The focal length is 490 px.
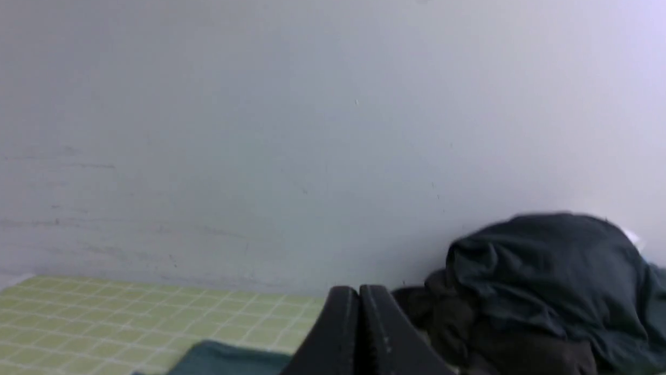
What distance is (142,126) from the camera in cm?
78.5

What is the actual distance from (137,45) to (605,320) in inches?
28.72

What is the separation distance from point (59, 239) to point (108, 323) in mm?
248

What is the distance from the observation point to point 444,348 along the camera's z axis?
1.955 ft

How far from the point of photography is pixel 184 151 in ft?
2.563

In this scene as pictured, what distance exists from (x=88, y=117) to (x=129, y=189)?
130 millimetres

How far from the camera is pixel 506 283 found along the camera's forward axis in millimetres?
589

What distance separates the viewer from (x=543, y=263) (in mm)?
577

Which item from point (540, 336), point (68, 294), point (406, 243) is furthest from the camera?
point (68, 294)

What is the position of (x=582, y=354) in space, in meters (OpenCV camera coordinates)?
(0.266, 0.178, 0.516)

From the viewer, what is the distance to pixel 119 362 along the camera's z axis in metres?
0.643

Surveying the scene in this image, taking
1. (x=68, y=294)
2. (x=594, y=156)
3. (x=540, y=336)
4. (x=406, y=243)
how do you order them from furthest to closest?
(x=68, y=294), (x=406, y=243), (x=594, y=156), (x=540, y=336)

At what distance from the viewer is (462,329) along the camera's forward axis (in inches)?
23.32

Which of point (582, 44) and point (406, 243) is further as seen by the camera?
point (406, 243)

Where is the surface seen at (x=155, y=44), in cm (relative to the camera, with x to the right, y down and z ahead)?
(-26.3, -21.1, 73.5)

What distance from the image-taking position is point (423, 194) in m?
0.700

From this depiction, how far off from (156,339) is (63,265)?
0.346m

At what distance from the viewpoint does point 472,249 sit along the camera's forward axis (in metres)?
0.628

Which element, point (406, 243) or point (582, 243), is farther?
point (406, 243)

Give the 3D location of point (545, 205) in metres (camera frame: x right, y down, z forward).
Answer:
(0.290, 0.025, 0.665)

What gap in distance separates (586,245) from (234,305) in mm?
519

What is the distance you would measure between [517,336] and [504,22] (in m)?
0.379

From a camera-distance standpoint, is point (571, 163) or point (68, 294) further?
point (68, 294)
